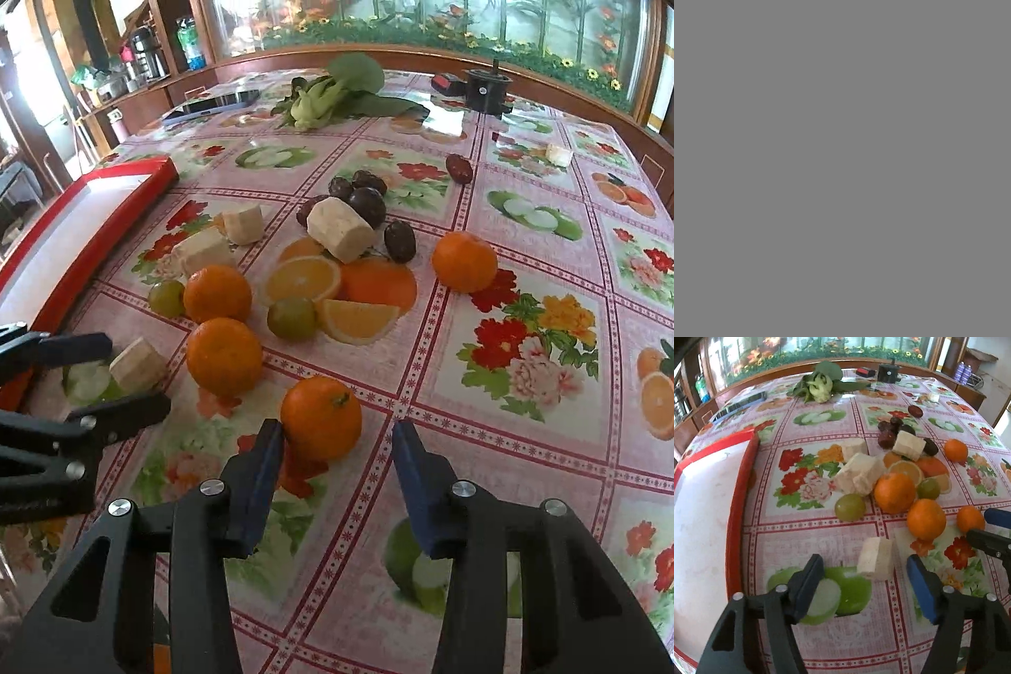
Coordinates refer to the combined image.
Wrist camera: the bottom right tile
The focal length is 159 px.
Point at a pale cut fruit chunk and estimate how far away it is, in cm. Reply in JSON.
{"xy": [876, 560], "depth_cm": 10.1}
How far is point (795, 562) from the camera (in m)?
0.118
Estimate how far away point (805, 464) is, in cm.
16.6
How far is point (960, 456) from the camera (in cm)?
17.8
